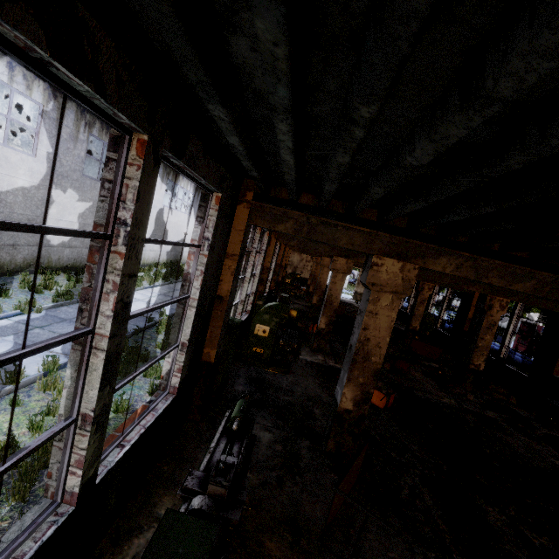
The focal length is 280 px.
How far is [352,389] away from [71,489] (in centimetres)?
421

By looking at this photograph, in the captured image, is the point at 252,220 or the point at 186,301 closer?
the point at 186,301

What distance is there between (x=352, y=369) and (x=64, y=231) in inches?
188

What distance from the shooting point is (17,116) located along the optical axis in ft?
67.3

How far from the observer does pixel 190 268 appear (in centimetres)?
420

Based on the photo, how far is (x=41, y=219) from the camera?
481 inches

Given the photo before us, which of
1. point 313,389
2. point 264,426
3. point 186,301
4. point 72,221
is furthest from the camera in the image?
point 72,221

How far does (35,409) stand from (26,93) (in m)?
11.9

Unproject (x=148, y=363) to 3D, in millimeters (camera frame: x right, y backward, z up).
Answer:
(-1613, -3453, -1041)

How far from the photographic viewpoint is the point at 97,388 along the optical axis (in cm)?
231

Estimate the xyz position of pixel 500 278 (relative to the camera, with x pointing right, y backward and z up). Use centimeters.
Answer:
(389, -493, 2)

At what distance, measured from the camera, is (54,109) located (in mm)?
11555

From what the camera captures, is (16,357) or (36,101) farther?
(36,101)

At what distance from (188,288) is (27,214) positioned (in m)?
12.0

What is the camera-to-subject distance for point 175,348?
4.16 metres

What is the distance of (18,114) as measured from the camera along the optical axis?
20.1 metres

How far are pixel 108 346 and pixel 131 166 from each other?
1.45m

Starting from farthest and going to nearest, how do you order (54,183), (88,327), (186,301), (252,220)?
1. (54,183)
2. (252,220)
3. (186,301)
4. (88,327)

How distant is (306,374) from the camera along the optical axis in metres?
8.94

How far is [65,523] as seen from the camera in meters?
2.33

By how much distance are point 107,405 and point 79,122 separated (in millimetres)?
15288

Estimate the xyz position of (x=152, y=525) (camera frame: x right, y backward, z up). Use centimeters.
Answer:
(-154, -339, -298)
